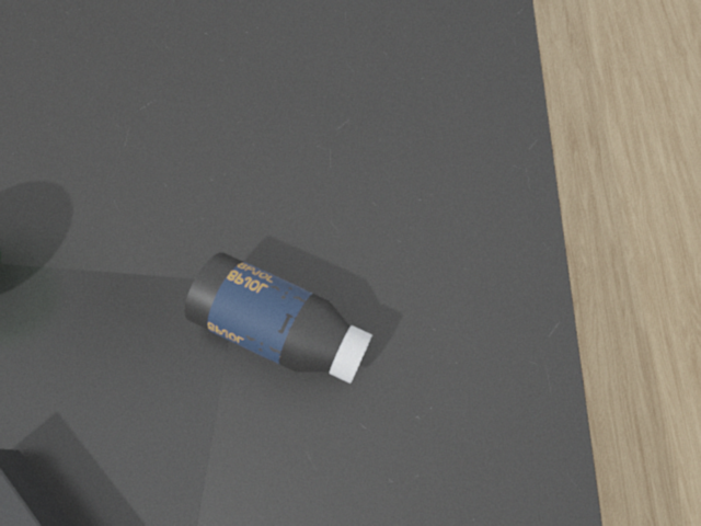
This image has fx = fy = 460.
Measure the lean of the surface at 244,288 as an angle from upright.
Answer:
roughly 83 deg
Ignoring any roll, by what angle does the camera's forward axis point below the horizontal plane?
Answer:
roughly 66 deg
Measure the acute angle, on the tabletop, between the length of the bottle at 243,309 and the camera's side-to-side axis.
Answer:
roughly 25 deg
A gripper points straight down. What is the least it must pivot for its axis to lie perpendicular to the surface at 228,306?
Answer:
roughly 26 deg
